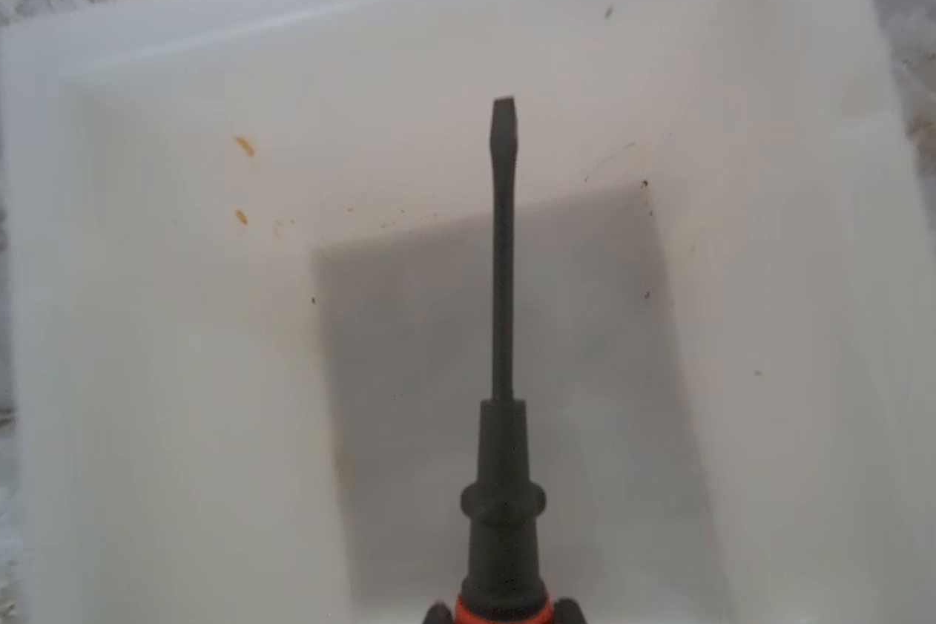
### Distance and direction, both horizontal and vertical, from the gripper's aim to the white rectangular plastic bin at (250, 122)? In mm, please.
40 mm left and 81 mm up, then it's aligned.

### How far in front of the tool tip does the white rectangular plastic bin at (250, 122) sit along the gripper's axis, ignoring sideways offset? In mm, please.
The white rectangular plastic bin at (250, 122): 23 mm.

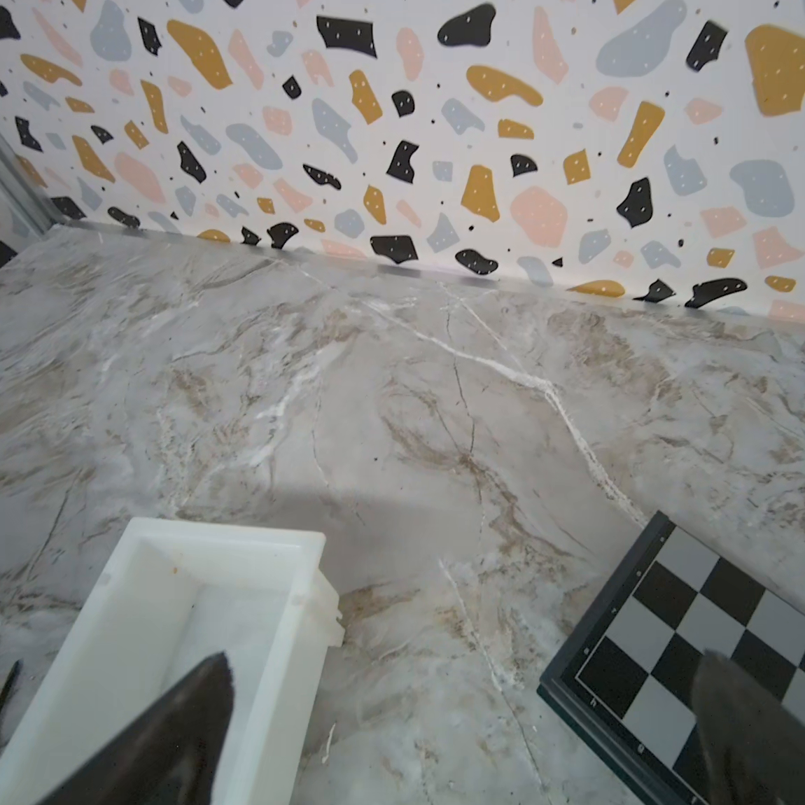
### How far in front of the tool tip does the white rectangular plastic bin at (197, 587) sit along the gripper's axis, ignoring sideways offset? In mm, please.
The white rectangular plastic bin at (197, 587): 174 mm.

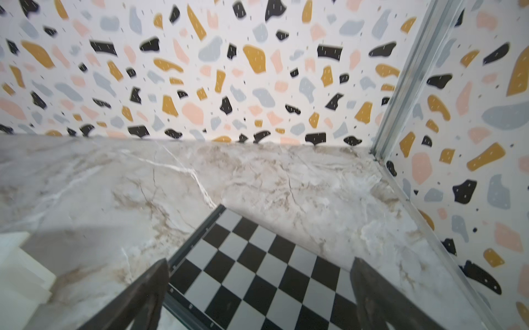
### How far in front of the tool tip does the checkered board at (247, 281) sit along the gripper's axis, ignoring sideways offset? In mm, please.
The checkered board at (247, 281): 65 mm.

